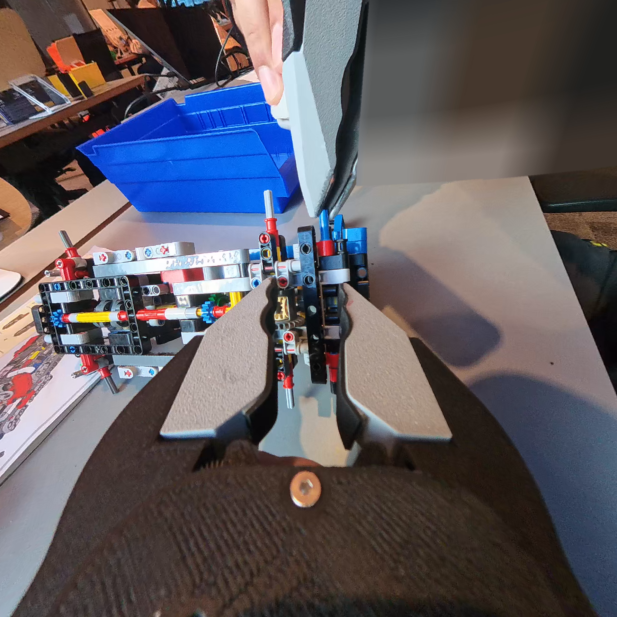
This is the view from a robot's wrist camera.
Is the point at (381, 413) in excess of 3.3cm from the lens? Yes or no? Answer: Yes.
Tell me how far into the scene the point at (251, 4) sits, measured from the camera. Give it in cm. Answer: 11.9cm.
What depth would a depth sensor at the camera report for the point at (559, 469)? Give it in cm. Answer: 13.3cm.
